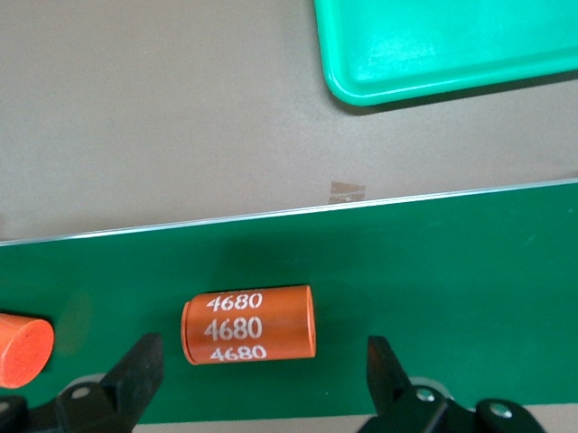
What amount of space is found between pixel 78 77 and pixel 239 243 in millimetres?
221

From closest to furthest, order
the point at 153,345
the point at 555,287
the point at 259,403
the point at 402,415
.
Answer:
the point at 402,415 → the point at 153,345 → the point at 555,287 → the point at 259,403

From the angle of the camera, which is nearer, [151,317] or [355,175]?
[151,317]

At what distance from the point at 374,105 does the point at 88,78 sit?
0.821 ft

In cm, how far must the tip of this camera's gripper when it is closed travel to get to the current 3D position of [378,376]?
5.6

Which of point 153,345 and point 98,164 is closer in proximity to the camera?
point 153,345

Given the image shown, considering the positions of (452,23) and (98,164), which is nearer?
(452,23)

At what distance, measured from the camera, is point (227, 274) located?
9.63 inches

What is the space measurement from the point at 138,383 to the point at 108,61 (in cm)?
28.6

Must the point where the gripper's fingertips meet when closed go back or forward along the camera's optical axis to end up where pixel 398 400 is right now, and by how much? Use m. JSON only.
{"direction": "back", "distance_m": 0.061}

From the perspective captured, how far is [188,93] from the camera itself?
0.301m

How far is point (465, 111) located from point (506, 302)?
153mm

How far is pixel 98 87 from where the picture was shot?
308 millimetres

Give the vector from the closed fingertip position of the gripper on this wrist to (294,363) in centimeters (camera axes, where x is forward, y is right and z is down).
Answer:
(8.4, 1.3, 4.3)

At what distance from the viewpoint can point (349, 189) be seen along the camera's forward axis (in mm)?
299

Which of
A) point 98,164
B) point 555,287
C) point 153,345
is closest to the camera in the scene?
point 153,345

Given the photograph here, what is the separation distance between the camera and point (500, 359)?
0.762ft

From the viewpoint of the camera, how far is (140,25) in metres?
0.298

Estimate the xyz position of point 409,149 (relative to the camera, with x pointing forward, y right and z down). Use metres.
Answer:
(0.290, 0.098, -0.057)

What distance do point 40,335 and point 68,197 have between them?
0.421ft

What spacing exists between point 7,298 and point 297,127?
262mm

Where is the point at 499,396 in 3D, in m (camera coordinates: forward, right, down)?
(0.235, 0.142, 0.121)

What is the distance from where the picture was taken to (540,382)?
231mm

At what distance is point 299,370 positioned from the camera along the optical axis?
248 mm

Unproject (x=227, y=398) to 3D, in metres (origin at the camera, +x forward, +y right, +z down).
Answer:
(0.255, -0.047, 0.133)

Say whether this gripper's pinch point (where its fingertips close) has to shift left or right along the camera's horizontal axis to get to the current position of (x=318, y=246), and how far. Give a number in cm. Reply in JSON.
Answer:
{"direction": "right", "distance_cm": 2.9}

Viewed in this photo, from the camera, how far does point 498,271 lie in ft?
0.744
